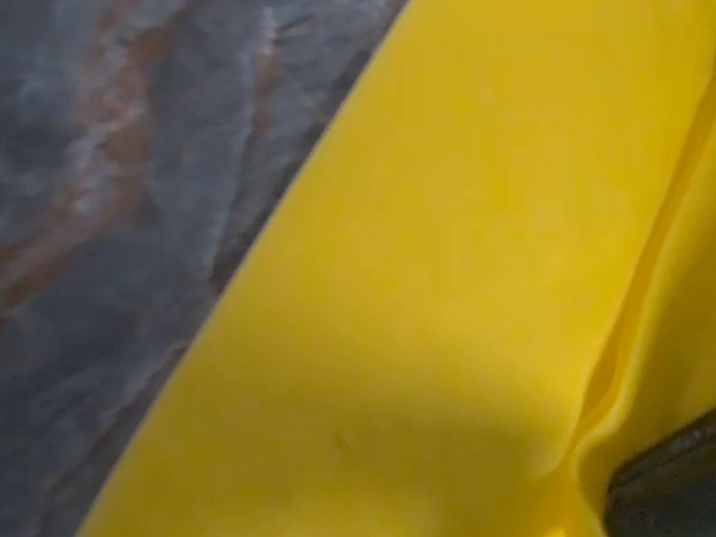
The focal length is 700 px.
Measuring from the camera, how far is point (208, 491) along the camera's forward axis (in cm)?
10.1

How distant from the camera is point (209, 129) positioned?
9.2 centimetres

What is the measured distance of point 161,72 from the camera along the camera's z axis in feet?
0.29

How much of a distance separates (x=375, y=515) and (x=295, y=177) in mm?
44

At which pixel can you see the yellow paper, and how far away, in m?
[460,302], 0.097 m

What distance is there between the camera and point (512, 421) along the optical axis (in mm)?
102

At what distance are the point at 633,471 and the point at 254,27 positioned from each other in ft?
0.25

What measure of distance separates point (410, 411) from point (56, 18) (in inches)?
2.31

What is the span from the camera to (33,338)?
0.10 metres

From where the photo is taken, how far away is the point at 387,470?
0.333 feet

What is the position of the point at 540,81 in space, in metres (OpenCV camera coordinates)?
(0.024, -0.023, 0.091)

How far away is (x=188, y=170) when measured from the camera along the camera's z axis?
93 millimetres

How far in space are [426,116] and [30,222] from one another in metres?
0.04

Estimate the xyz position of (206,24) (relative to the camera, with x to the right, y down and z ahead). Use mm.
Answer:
(-16, -26, 89)

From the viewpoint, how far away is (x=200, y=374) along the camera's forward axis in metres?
0.10
